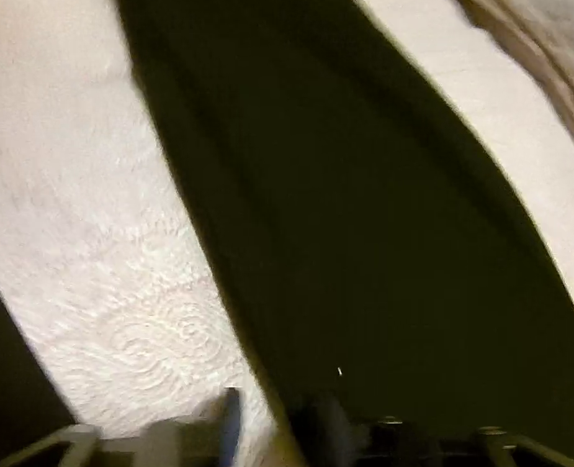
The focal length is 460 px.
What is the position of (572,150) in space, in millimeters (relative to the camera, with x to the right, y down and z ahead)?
(280, -90, 388)

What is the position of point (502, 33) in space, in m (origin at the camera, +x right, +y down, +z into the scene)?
(0.232, -0.223, 0.429)

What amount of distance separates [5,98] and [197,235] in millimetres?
108

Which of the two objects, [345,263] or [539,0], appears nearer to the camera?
[345,263]

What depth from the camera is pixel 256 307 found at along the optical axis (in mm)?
159

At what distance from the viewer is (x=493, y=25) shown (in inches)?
16.96

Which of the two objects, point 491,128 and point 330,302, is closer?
point 330,302

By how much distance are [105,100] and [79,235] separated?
0.220 feet

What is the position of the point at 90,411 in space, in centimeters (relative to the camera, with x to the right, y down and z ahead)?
(-6.4, 5.6, 13.3)

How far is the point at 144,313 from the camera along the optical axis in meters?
0.158

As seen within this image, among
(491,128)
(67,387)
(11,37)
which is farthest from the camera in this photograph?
(491,128)

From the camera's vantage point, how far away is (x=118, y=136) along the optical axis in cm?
18.5

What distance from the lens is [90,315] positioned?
149mm

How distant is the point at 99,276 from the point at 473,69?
0.345 metres

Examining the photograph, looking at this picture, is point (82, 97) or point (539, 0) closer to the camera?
point (82, 97)

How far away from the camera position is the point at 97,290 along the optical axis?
0.505 feet

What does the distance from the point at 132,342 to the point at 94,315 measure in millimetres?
17

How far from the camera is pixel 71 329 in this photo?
0.144m

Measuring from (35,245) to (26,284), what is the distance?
0.015 metres

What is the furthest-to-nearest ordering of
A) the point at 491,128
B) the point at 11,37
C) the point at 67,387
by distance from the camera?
the point at 491,128, the point at 11,37, the point at 67,387

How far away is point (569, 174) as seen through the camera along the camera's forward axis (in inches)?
14.18

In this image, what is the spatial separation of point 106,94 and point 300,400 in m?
0.153

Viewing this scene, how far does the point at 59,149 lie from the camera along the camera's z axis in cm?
17.1
